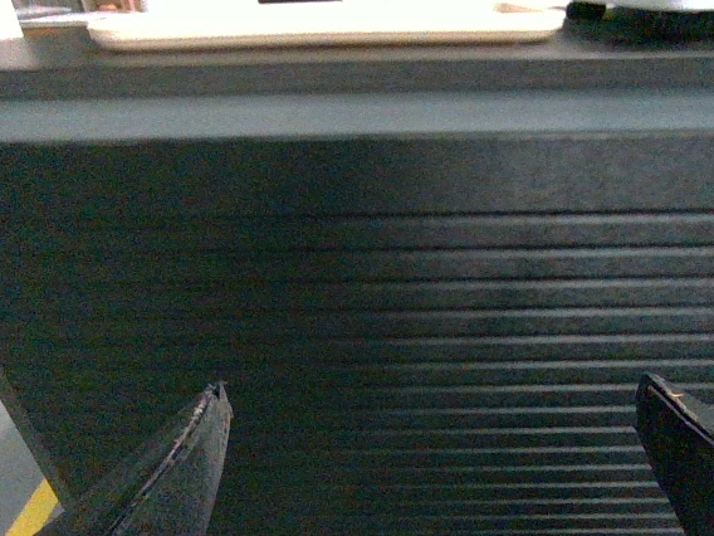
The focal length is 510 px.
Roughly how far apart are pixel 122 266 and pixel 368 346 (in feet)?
0.55

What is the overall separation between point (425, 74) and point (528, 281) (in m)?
0.14

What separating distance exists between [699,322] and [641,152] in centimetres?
13.2

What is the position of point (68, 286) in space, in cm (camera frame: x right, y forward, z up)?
(-18.7, 33.8, -1.2)

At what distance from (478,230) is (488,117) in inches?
2.55

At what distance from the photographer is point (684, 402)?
8.1 centimetres

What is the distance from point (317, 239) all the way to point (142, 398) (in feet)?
0.62

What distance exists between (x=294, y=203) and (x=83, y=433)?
265mm

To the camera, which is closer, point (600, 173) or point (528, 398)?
point (600, 173)

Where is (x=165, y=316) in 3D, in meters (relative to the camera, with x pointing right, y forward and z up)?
(-0.128, 0.344, -0.033)

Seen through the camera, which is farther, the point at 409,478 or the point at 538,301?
the point at 409,478

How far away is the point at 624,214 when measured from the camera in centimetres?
28.7

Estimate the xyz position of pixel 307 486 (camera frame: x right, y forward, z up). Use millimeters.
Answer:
(-40, 408, -177)

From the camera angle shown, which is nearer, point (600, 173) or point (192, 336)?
point (600, 173)

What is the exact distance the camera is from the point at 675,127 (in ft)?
0.86

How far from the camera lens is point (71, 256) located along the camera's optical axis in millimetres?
326

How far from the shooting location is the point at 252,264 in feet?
1.05

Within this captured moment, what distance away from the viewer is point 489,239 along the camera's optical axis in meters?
0.30

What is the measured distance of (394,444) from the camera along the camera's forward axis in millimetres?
382

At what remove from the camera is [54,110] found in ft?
0.97

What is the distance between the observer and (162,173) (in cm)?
29.3
